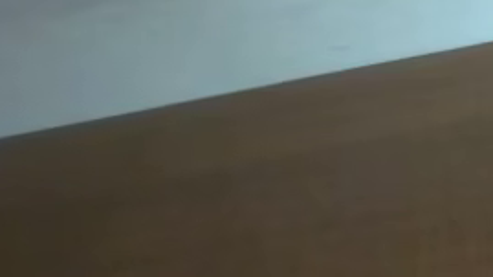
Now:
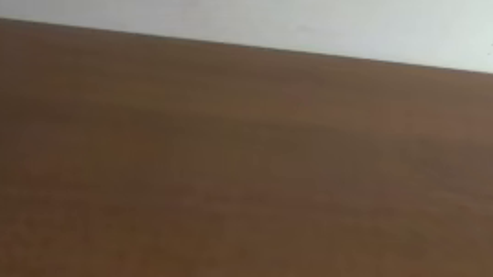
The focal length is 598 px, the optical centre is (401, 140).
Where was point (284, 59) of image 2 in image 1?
[326, 83]
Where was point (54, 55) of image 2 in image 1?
[120, 143]
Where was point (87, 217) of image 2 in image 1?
out of view
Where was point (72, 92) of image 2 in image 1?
[143, 172]
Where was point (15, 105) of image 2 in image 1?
[97, 198]
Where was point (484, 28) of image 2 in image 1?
out of view
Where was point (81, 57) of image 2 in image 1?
[144, 138]
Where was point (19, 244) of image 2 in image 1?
out of view
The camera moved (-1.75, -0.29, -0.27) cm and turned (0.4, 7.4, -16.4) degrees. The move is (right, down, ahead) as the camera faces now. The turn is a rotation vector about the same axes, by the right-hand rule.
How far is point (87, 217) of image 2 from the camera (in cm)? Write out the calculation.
Match in image 1: out of view, so can't triangulate
Depth by eye: about 35.4 cm
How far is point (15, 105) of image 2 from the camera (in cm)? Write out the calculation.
Match in image 1: (97, 198)
Lens distortion: too large to triangulate
Depth by eye: about 44.8 cm
